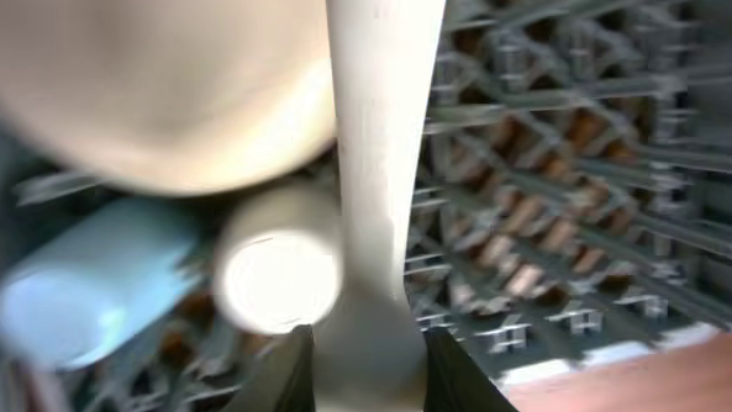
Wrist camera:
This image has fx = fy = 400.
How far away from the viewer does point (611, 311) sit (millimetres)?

306 mm

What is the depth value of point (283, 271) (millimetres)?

188 mm

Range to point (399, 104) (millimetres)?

81 mm

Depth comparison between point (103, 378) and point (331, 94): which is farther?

point (103, 378)

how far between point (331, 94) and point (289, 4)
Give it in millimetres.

40 mm

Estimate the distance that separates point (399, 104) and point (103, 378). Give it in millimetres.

287 mm

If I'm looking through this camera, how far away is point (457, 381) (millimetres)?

67 mm

